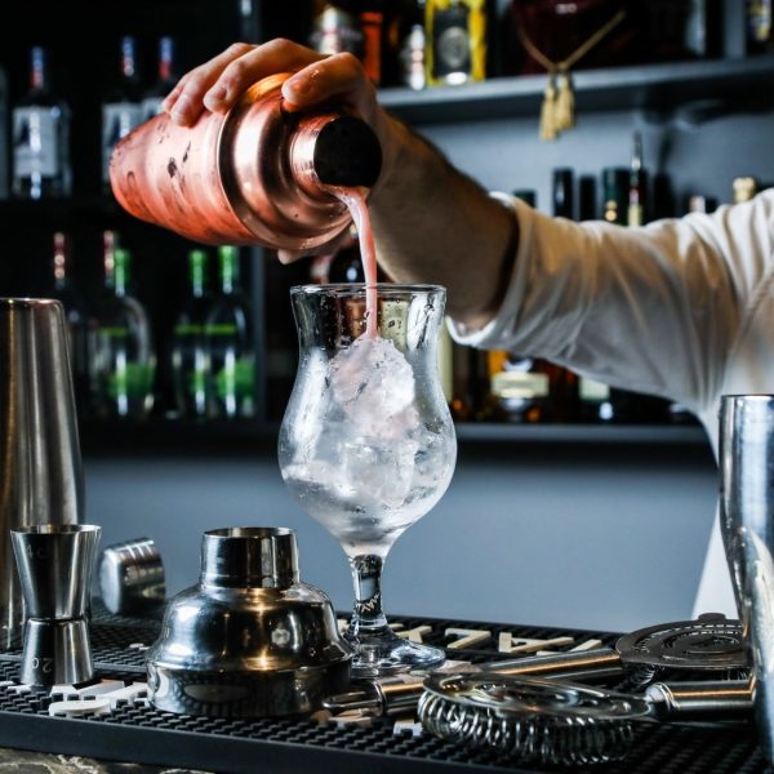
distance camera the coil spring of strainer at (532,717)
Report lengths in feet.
3.0
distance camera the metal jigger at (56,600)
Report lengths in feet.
3.6
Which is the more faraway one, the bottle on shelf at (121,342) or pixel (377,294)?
bottle on shelf at (121,342)
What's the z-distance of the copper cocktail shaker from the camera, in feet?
4.0
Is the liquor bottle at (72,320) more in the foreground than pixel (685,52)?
no
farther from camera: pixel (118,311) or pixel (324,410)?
pixel (118,311)
